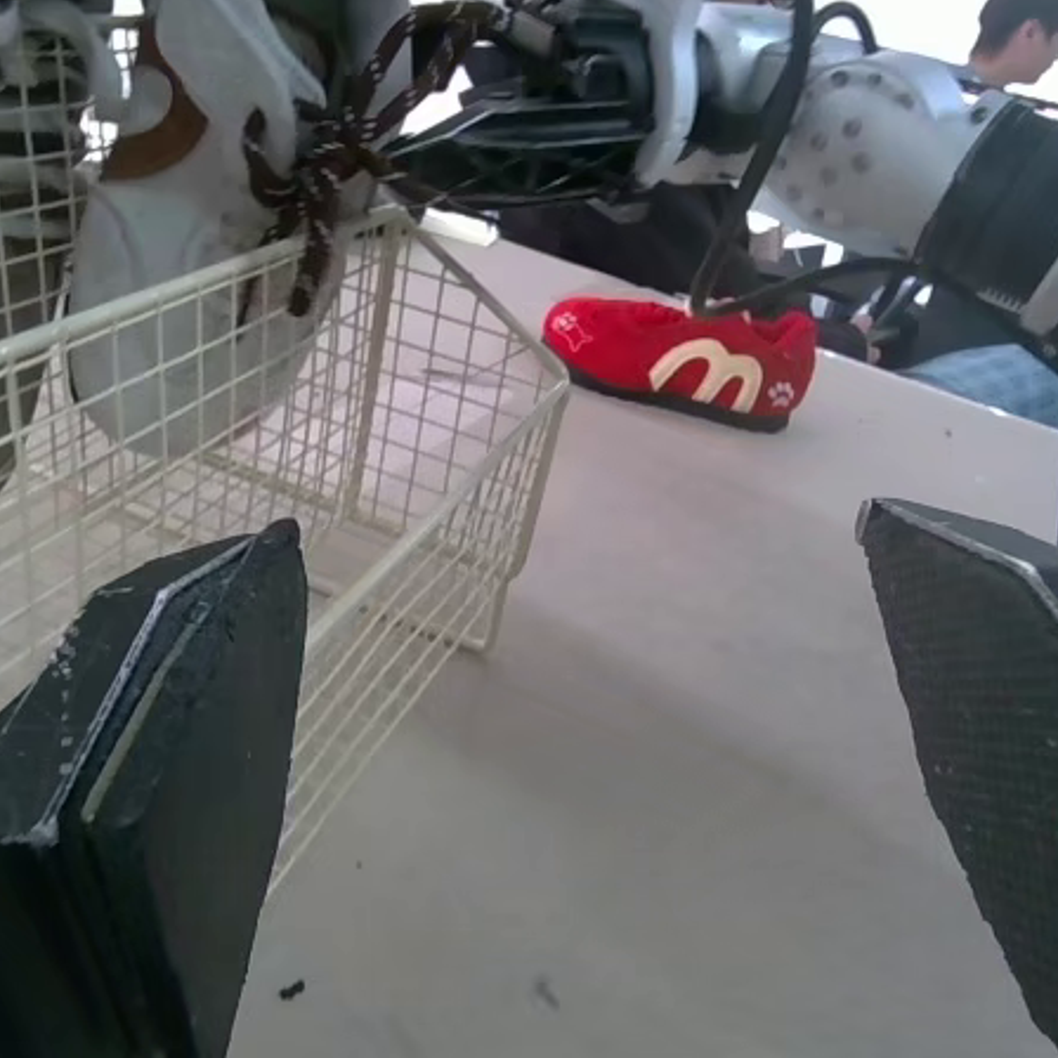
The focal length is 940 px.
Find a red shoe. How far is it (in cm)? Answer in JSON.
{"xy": [733, 371], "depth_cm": 53.8}
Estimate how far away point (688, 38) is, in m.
0.27
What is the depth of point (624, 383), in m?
0.55
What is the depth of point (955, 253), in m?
0.28
